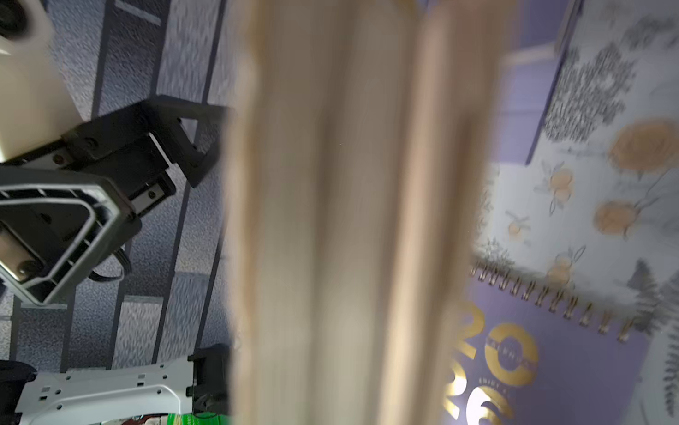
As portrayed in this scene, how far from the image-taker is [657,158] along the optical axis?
178 millimetres

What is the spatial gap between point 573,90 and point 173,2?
666 millimetres

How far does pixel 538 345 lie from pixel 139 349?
2.730ft

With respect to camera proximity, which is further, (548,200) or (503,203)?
(503,203)

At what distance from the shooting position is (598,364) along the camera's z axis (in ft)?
0.59

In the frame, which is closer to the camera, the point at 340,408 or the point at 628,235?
the point at 340,408

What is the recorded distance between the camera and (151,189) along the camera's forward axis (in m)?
0.22

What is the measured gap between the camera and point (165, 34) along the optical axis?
0.59 meters

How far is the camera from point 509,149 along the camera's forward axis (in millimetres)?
252

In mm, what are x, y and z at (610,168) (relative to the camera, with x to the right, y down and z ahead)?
(163, -24, 195)

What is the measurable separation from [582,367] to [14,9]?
0.36 metres

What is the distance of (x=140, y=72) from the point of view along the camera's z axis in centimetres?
59.3

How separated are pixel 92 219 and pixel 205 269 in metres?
0.65

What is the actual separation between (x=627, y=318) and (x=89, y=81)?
0.79 m

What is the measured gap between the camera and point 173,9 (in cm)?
59.0

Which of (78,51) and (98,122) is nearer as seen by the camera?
(98,122)

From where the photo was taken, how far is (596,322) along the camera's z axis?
18.5cm

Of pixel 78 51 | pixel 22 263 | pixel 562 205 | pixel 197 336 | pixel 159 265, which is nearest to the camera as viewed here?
pixel 22 263

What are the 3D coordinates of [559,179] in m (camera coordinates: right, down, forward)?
(0.149, -0.020, 0.218)

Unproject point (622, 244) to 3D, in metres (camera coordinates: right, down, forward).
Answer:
(0.161, 0.017, 0.183)

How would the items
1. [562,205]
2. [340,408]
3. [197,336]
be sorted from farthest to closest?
[197,336] > [562,205] > [340,408]

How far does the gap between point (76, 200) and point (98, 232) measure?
16 millimetres

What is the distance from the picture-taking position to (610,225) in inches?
7.45
